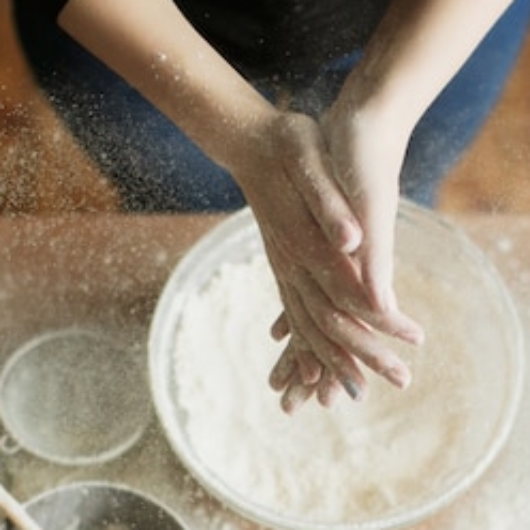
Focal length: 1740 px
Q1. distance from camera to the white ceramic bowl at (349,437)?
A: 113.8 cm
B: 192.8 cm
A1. A

